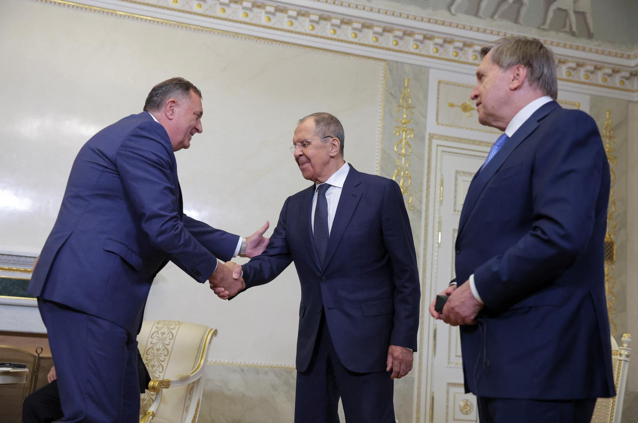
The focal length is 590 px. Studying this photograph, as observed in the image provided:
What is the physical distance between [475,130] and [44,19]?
4390 millimetres

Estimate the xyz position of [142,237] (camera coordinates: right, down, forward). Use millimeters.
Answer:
(-740, 111, 2463)

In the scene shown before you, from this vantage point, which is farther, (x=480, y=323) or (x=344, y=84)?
(x=344, y=84)

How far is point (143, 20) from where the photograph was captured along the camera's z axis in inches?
222

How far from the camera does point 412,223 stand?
5.94 m

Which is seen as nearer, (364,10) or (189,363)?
(189,363)

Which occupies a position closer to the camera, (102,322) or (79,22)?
(102,322)

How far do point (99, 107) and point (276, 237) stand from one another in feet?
9.86

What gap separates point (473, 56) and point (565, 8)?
1251 mm

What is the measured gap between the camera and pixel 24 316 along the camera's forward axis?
16.1 feet

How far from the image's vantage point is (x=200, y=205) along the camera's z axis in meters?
5.49

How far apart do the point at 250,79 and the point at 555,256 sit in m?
4.60

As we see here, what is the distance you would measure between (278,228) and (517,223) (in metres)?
1.74

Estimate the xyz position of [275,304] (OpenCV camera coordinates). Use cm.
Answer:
(-41, 86, 549)

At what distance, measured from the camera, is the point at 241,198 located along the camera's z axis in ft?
18.3

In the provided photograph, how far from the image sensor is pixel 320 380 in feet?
8.75

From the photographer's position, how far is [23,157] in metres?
5.23

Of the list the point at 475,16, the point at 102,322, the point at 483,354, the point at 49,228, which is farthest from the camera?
the point at 475,16

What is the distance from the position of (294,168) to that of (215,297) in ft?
4.74

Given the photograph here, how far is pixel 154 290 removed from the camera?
17.3 ft

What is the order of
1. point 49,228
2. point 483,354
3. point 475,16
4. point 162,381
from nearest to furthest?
point 483,354 < point 162,381 < point 49,228 < point 475,16

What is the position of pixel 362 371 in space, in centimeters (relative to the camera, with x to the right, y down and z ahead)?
(19, 69, 255)

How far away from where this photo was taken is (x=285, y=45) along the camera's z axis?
593 cm
